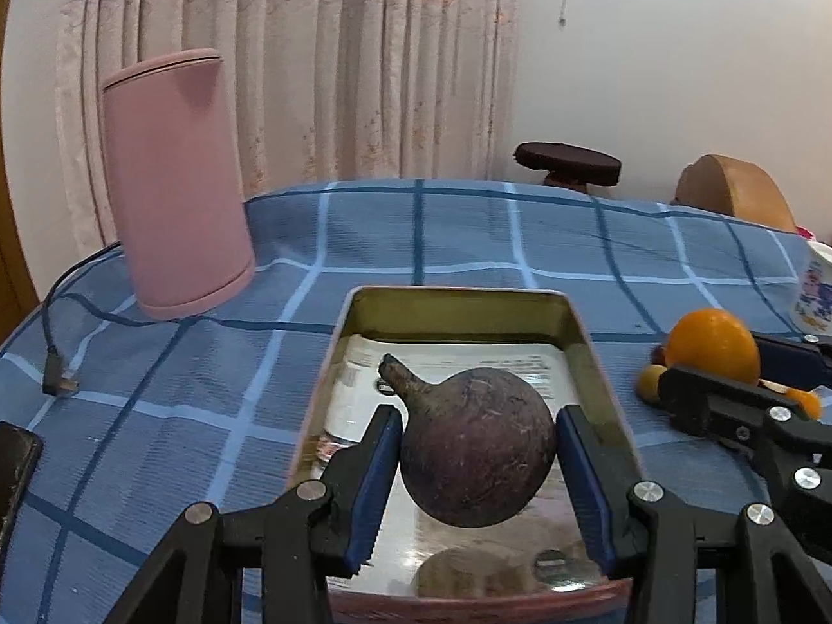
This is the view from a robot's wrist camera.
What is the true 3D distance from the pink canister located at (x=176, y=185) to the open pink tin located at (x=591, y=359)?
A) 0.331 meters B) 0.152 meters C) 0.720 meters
A
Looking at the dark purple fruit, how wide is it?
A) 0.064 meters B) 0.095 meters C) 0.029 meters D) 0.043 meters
D
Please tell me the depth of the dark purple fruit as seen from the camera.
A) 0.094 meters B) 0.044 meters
A
